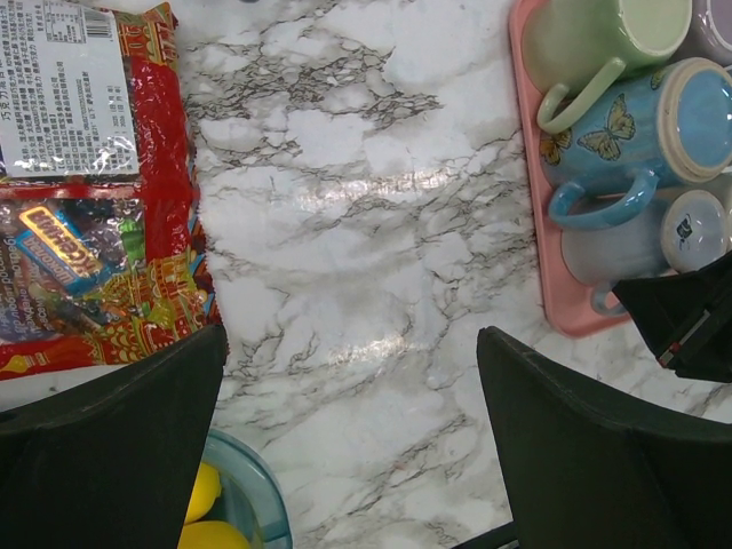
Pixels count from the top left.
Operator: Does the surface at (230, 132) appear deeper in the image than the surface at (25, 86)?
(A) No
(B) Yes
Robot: B
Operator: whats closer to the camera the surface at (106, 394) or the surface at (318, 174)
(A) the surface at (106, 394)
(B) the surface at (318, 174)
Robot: A
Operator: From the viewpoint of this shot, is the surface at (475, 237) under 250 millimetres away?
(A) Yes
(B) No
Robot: B
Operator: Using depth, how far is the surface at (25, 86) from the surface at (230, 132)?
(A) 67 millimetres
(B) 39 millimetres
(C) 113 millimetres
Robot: C
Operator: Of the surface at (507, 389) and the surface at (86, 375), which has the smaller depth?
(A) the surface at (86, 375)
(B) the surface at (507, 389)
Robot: B
